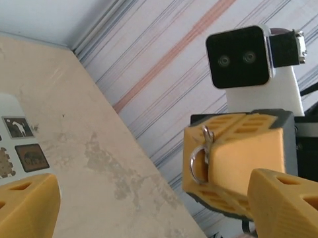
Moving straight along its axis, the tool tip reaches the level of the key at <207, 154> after 0.02 m.
